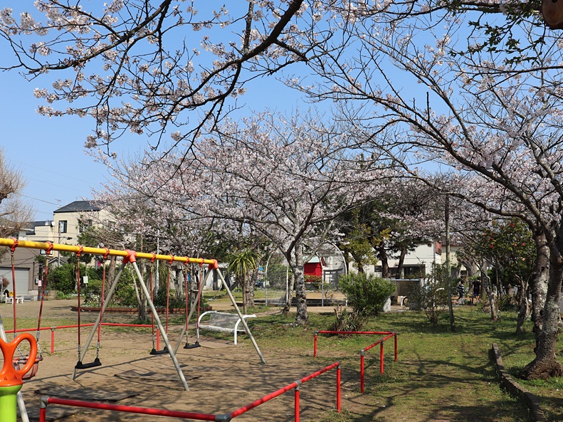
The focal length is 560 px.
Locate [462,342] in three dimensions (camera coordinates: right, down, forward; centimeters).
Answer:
(473, 343, 1462)

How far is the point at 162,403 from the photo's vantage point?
802cm

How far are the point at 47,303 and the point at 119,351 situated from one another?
22.7 metres

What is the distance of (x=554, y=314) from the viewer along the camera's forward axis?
9.28 meters

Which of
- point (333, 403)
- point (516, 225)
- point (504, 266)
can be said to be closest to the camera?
point (333, 403)

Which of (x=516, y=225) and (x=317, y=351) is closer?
(x=317, y=351)

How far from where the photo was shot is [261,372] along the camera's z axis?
10787 mm

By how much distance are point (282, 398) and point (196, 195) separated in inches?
461

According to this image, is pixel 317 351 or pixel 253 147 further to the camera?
pixel 253 147

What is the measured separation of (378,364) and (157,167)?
13.6m

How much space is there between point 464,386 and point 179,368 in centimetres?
463

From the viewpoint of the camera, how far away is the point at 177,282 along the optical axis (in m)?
28.6

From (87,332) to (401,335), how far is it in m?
9.79

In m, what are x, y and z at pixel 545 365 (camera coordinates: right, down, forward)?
(4.42, 2.59, 9.37)

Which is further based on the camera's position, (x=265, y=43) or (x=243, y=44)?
(x=243, y=44)

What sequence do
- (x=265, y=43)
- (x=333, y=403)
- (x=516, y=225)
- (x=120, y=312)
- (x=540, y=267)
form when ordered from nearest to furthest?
(x=265, y=43)
(x=333, y=403)
(x=540, y=267)
(x=516, y=225)
(x=120, y=312)

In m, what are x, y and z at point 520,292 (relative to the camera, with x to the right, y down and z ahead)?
(8.23, 2.82, 19.26)

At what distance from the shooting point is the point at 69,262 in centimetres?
4483

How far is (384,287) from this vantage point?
2085cm

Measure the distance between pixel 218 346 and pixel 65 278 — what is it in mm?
30023

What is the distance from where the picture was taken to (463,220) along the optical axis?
22.1 meters

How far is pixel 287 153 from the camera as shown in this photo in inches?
751

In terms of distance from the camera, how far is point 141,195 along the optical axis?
21.9m
